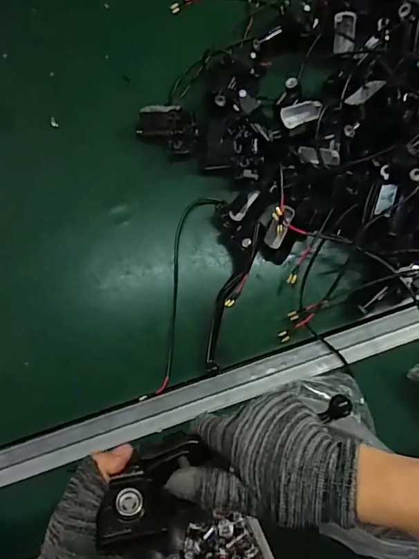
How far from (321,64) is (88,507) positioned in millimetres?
553

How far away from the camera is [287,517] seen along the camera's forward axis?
0.966 ft

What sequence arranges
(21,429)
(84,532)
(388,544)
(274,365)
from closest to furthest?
(84,532) < (388,544) < (274,365) < (21,429)

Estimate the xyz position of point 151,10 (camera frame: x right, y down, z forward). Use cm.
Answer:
(-7.7, -35.2, 56.5)

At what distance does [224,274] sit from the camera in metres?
0.537

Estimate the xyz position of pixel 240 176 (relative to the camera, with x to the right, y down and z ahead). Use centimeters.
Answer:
(3.7, -12.3, 51.4)

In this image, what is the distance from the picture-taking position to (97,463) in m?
0.306

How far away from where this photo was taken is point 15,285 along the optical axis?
0.594m

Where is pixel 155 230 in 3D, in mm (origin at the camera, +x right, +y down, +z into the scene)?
(-67, -62, 536)

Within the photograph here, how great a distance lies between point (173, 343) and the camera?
1.711ft

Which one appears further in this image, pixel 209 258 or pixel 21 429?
pixel 21 429

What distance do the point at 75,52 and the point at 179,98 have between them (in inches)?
5.83

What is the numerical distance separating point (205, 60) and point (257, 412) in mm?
438

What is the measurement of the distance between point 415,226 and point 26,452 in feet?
1.690

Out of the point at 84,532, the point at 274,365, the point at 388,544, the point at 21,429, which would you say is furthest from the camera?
the point at 21,429

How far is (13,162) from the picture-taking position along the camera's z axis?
56.6 centimetres

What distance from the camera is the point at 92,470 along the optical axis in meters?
0.302

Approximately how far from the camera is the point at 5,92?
0.548m

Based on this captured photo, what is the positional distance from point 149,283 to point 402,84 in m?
0.377

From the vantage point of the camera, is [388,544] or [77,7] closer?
[388,544]

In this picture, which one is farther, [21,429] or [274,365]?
[21,429]

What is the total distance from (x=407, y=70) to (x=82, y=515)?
54.7 centimetres

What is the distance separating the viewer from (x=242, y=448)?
30.5 cm
